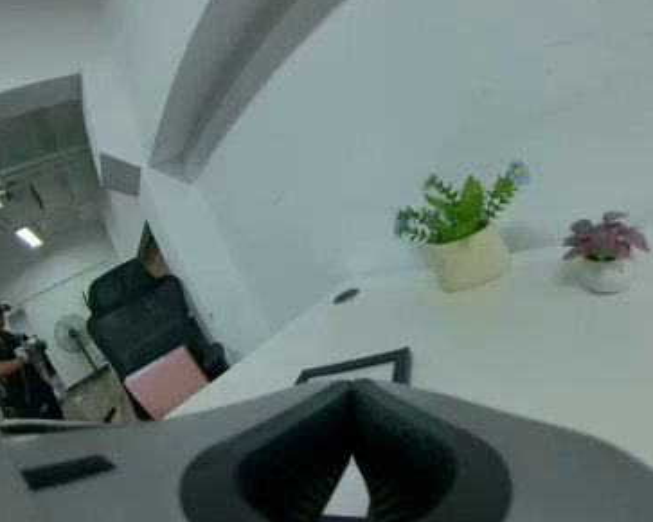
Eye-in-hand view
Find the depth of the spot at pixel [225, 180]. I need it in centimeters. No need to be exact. around 97 cm
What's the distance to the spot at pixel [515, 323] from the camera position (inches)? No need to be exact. around 10 in
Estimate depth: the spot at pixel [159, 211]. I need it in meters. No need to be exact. around 1.11 m
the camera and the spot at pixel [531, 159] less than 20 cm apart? nope
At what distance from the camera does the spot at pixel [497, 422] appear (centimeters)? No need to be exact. around 7 cm
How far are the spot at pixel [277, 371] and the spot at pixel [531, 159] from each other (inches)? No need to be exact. around 21 in
